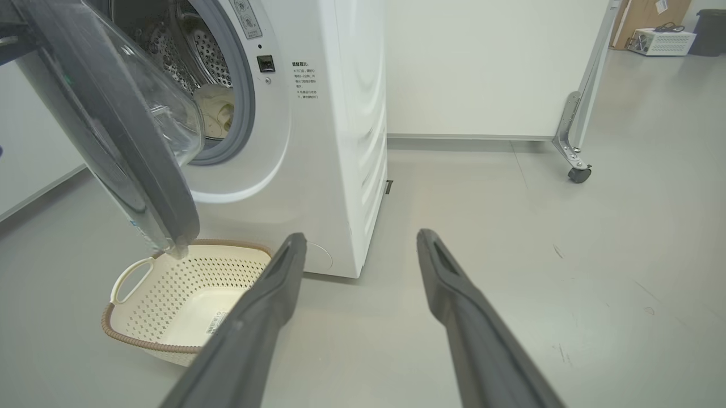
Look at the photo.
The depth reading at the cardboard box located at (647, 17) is 213.1 cm.
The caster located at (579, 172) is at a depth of 87.9 cm.
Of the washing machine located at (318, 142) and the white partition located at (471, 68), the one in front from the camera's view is the washing machine.
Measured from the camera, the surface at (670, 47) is 207.5 cm away.
